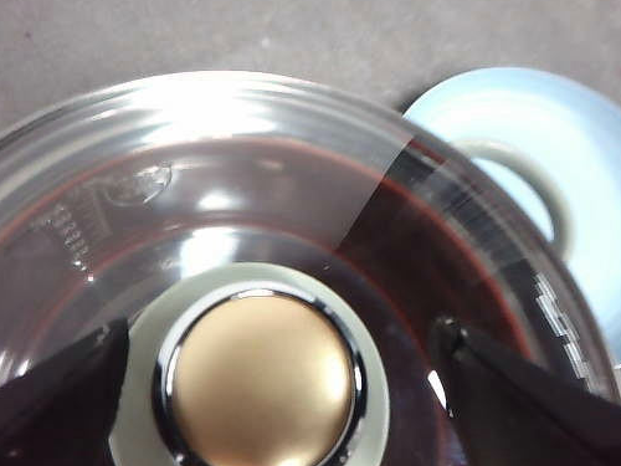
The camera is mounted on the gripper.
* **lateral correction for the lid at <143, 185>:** Left
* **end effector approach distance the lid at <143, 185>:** 4in
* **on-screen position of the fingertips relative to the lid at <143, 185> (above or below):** Below
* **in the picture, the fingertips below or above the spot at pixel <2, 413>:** Above
